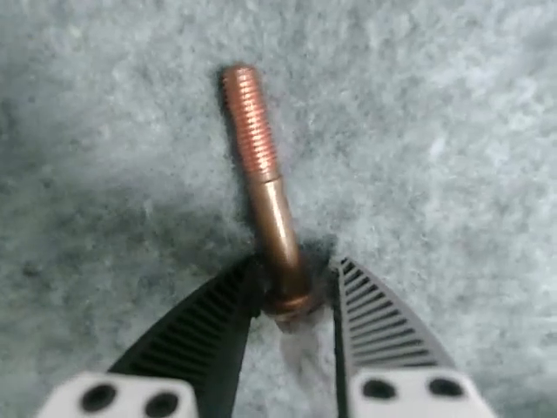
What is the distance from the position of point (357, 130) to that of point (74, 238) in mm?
88

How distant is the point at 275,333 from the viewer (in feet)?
0.416

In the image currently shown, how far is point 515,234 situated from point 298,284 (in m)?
0.065

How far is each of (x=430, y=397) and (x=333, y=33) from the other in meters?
0.083

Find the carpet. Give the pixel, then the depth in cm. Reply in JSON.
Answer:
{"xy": [452, 114], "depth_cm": 10.4}

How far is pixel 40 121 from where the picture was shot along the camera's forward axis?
10.6 centimetres

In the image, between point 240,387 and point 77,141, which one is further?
point 240,387

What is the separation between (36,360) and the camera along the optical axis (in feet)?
0.436

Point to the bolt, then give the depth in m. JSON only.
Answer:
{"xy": [262, 166], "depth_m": 0.104}

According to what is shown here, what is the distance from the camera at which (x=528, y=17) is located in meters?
0.096

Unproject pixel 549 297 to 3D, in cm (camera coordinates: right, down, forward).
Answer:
(8.4, 2.8, 12.2)

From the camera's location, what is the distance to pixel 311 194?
11.2 centimetres

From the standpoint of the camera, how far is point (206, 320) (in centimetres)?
9.9

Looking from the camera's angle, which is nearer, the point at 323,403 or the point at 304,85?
the point at 304,85

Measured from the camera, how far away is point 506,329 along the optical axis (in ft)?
0.411

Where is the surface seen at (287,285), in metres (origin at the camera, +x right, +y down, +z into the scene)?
(0.003, 0.022, 0.111)

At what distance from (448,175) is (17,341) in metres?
0.146

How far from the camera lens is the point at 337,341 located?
0.100 m
